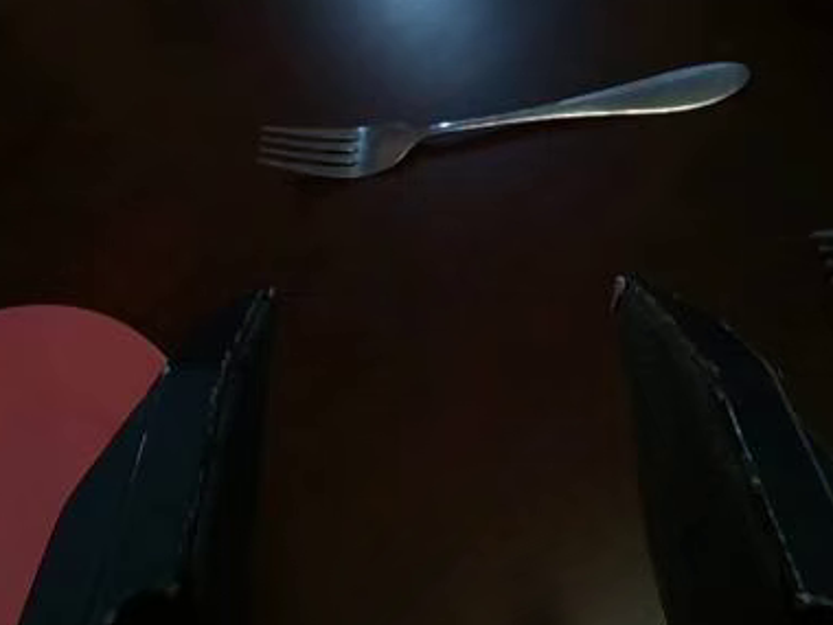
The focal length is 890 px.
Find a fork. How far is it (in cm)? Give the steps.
Pixel: (354, 152)
Opposite edges: (259, 159), (734, 92)
Apparent size = √((734 − 259)² + (159 − 92)²) = 480 px
Actual size ≈ 17.2 cm
Distance from the camera = focal length × actual size ÷ apparent size = 890 × 17.2 ÷ 480 = 31.9 cm
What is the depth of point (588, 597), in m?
0.211
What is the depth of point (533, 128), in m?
0.303
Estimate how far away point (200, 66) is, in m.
0.401
